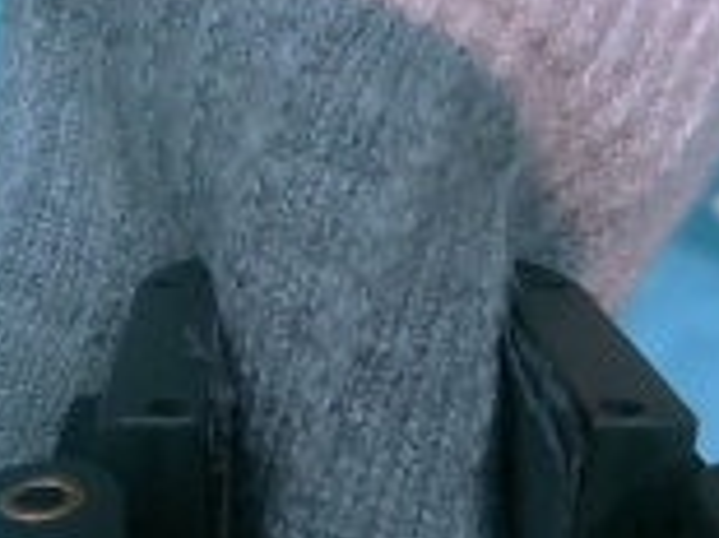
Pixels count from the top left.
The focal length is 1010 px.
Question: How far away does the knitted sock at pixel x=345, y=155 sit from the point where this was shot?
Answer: 8.6 cm or so.

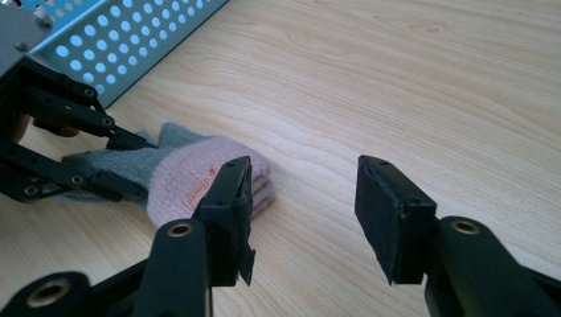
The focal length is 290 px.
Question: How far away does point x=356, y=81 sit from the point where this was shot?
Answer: 26.3 cm or so.

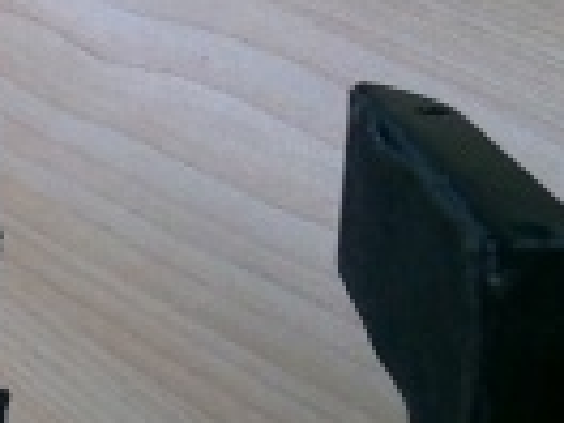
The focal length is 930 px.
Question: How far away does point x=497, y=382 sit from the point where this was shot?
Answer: 7.8 cm or so.

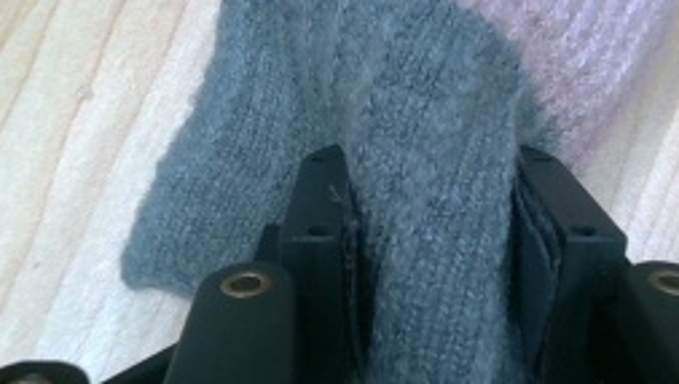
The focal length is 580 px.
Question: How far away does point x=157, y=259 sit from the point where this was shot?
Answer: 12.1 cm or so.

